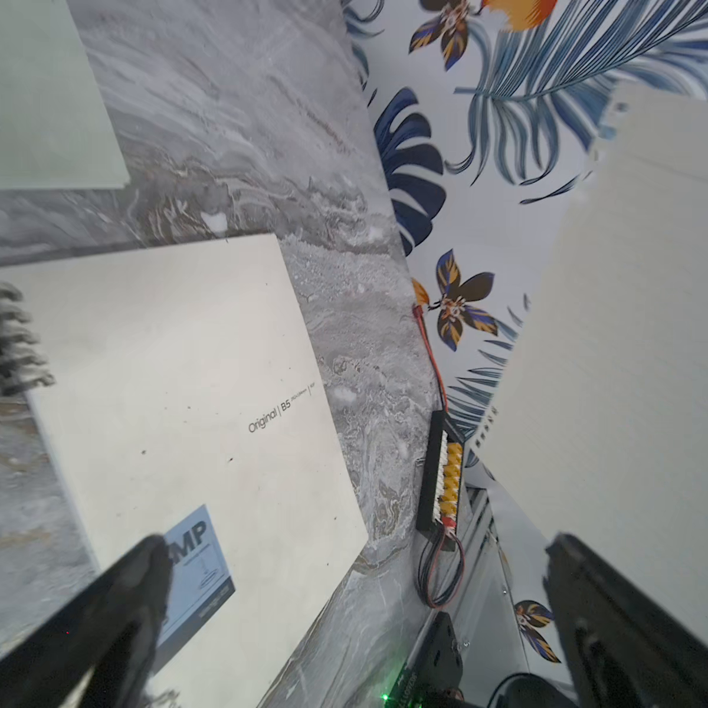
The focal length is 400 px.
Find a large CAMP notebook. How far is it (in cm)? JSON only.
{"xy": [153, 347], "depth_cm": 23.0}
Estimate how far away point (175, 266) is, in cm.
25.0
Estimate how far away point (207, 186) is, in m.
0.283
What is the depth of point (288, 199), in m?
0.351
